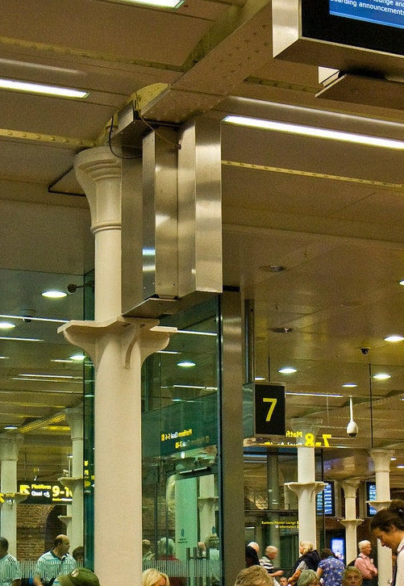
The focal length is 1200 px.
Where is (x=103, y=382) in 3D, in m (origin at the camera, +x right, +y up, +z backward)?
(-0.73, -0.67, -8.85)

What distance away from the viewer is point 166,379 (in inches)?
477

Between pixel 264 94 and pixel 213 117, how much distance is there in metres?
0.67

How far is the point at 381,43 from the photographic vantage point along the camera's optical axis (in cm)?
410

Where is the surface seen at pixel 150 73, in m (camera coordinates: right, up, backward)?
(-0.33, 1.39, -7.69)

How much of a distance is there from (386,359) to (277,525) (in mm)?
13879

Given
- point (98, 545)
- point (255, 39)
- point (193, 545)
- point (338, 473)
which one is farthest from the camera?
point (338, 473)

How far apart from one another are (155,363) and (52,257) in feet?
5.19

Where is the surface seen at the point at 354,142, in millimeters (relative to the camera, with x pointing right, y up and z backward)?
(1111, 1096, -8837)

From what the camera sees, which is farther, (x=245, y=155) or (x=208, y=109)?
(x=245, y=155)

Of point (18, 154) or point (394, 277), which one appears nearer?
point (18, 154)

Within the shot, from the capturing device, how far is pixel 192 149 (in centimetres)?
728

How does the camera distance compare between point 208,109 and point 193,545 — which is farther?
point 193,545

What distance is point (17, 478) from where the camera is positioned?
13535mm

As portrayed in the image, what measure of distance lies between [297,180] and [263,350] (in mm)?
7816

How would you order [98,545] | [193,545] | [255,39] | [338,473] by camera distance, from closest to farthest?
[255,39]
[98,545]
[193,545]
[338,473]

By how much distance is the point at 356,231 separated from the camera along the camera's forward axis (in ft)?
36.7

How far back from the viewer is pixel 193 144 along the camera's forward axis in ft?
23.9

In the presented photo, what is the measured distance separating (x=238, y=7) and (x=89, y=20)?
89 cm

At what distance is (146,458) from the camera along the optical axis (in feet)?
39.2

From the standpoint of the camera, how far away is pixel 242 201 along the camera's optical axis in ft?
34.3

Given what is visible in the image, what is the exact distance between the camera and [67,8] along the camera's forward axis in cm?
674

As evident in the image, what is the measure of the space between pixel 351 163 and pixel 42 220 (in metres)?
2.69
